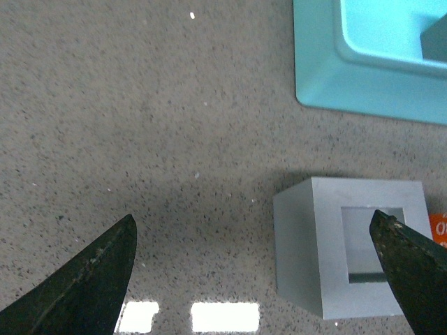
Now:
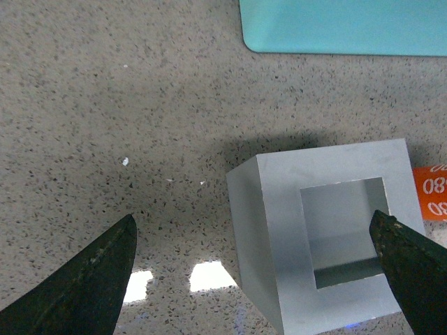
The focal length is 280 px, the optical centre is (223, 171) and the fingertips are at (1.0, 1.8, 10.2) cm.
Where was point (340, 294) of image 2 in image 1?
[366, 291]
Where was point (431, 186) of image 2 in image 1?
[443, 228]
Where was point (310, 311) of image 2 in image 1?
[343, 299]
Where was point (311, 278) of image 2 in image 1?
[345, 274]
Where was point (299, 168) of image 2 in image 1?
[341, 191]
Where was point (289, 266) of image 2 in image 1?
[329, 262]
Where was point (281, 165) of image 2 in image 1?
[328, 187]
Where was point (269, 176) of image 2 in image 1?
[319, 194]
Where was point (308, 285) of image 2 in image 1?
[343, 279]
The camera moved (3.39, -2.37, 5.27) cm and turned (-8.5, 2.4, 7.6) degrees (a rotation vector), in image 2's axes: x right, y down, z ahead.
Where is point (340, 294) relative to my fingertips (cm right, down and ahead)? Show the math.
Match in image 1: (366, 291)
Lens distortion: small
With the camera's turn undone = (366, 291) rotated by (8.5, -2.4, -7.6) degrees = (356, 225)
Shift in y = 225 - 294 = -69 px
Pixels from centre = 225 - 171 = 54 px
Depth = (focal length · move down - pixels from centre · move ahead) / shift = (280 · (-2.37) - 54 · 5.27) / (-69) = (-663.6 - 284.58) / (-69) = -948.18 / (-69) = 13.7 cm
Right of the camera = (x - centre x) · depth / focal length = (340 - 223) · 13.7 / 280 = 5.7 cm
Down from the camera = (y - centre y) · depth / focal length = (294 - 171) · 13.7 / 280 = 6.0 cm
Offset = (right, down, depth) - fingertips = (5.7, 6.0, 13.7) - (1.0, 1.8, 10.2) = (4.7, 4.2, 3.5) cm
Would closing now pinch that exact spot? no
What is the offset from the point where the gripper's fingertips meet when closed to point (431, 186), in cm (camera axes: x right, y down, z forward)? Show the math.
Match in image 1: (443, 228)
Lens distortion: small
With the camera's turn undone = (443, 228) rotated by (8.5, -2.4, -7.6) degrees = (425, 157)
Shift in y = 157 - 186 = -29 px
Pixels from centre = 157 - 171 = -14 px
Depth = (focal length · move down - pixels from centre · move ahead) / shift = (280 · (-2.37) - (-14) · 5.27) / (-29) = (-663.6 - (-73.78)) / (-29) = -589.82 / (-29) = 20.3 cm
Right of the camera ≈ 15.4 cm
Down from the camera ≈ 1.1 cm
Offset = (right, down, depth) - fingertips = (15.4, 1.1, 20.3) - (1.0, 1.8, 10.2) = (14.4, -0.7, 10.1) cm
Would closing now pinch that exact spot? no
